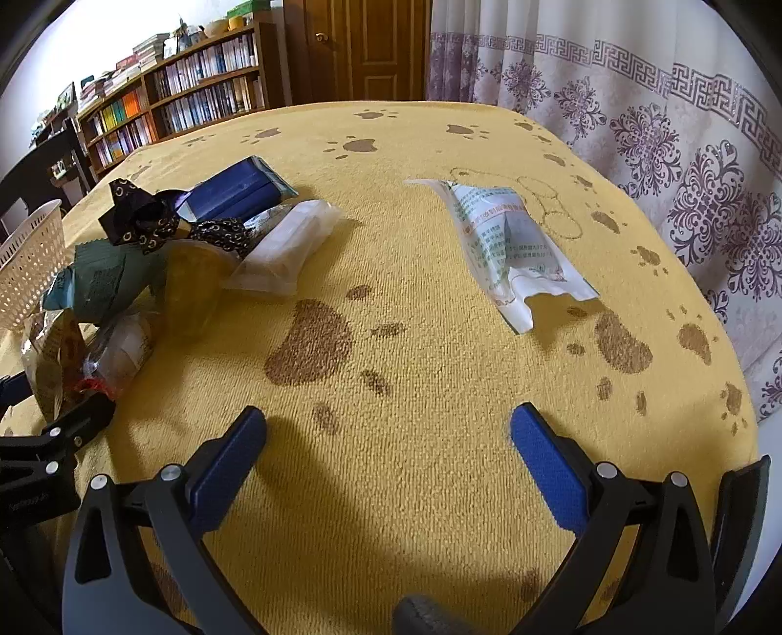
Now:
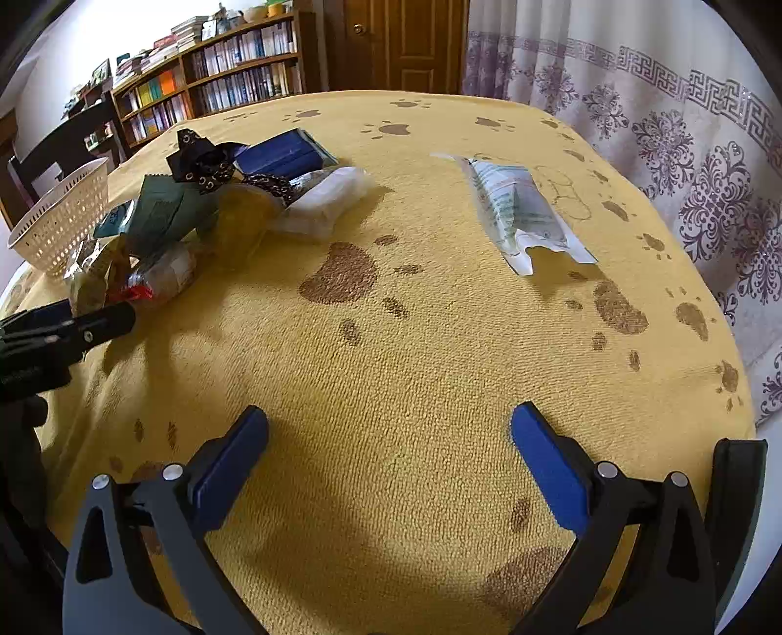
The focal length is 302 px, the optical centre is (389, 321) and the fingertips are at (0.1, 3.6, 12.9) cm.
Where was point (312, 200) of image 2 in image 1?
[270, 249]
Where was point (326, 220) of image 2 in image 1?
[287, 273]
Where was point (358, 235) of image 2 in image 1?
[327, 287]
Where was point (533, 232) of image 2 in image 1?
[527, 268]
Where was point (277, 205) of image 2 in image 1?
[231, 259]
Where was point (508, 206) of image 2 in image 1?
[499, 241]
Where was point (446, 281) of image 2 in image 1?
[433, 341]
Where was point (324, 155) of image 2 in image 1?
[282, 187]
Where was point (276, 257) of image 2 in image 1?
[238, 320]
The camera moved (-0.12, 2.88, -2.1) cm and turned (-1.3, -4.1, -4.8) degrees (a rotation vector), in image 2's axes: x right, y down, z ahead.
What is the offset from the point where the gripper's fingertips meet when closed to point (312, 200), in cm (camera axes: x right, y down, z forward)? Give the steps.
Same point in image 1: (270, 249)
Lens distortion: too large to triangulate
Depth by eye ≈ 17.1 cm
Right of the camera ≈ -4.7 cm
Down from the camera ≈ -7.5 cm
From the fingertips = (right, down, depth) − fingertips = (-4.7, -7.5, 17.1) − (0.1, 3.6, 12.9) = (-4.8, -11.1, 4.2) cm
Between the fingers? no
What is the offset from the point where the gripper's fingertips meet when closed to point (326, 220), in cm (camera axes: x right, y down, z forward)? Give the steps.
Same point in image 1: (287, 273)
Lens distortion: too large to triangulate
Depth by eye ≈ 17.0 cm
Right of the camera ≈ -3.8 cm
Down from the camera ≈ -6.1 cm
From the fingertips = (right, down, depth) − fingertips = (-3.8, -6.1, 17.0) − (0.1, 3.6, 12.9) = (-3.9, -9.7, 4.1) cm
Between the fingers? no
